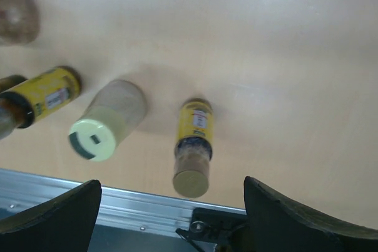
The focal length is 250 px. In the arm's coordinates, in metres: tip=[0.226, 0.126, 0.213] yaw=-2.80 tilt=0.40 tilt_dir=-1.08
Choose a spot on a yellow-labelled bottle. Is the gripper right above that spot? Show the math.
Yellow-labelled bottle: pixel (193, 147)
Spot straight below the gripper: (184, 104)
Offset right in the image ≈ 0.013 m
Offset up in the image ≈ -0.012 m
Image right, in the arm's axes = (cos(yaw), sin(yaw)) = (cos(-2.80), sin(-2.80)) = (-0.942, -0.335)
Image up, in the arm's axes = (-sin(yaw), cos(yaw)) = (0.335, -0.942)
Move = offset right · image right + offset up · image up = 0.013 · (-0.942, -0.335) + (-0.012) · (0.335, -0.942) = (-0.016, 0.007) m
Goal = tip + move = (0.226, 0.126) + (-0.016, 0.007) = (0.210, 0.133) m
Length of the move = √((-0.016)² + 0.007²) = 0.017 m
Lined up (within 0.02 m)? 0.017 < 0.02, so yes
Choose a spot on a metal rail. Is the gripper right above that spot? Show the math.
Metal rail: pixel (135, 207)
Spot straight below the gripper: (184, 104)
Offset right in the image ≈ -0.088 m
Offset up in the image ≈ -0.191 m
Image right, in the arm's axes = (cos(yaw), sin(yaw)) = (cos(-2.80), sin(-2.80)) = (-0.942, -0.335)
Image up, in the arm's axes = (-sin(yaw), cos(yaw)) = (0.335, -0.942)
Move = offset right · image right + offset up · image up = -0.088 · (-0.942, -0.335) + (-0.191) · (0.335, -0.942) = (0.019, 0.209) m
Goal = tip + move = (0.226, 0.126) + (0.019, 0.209) = (0.245, 0.335) m
Length of the move = √(0.019² + 0.209²) = 0.210 m
Lined up (within 0.02 m)? 0.210 ≥ 0.02, so no
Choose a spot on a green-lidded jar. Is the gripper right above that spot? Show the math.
Green-lidded jar: pixel (104, 125)
Spot straight below the gripper: (184, 104)
Offset right in the image ≈ -0.070 m
Offset up in the image ≈ 0.004 m
Image right, in the arm's axes = (cos(yaw), sin(yaw)) = (cos(-2.80), sin(-2.80)) = (-0.942, -0.335)
Image up, in the arm's axes = (-sin(yaw), cos(yaw)) = (0.335, -0.942)
Move = offset right · image right + offset up · image up = -0.070 · (-0.942, -0.335) + 0.004 · (0.335, -0.942) = (0.067, 0.020) m
Goal = tip + move = (0.226, 0.126) + (0.067, 0.020) = (0.293, 0.146) m
Length of the move = √(0.067² + 0.020²) = 0.070 m
Lined up (within 0.02 m)? 0.070 ≥ 0.02, so no
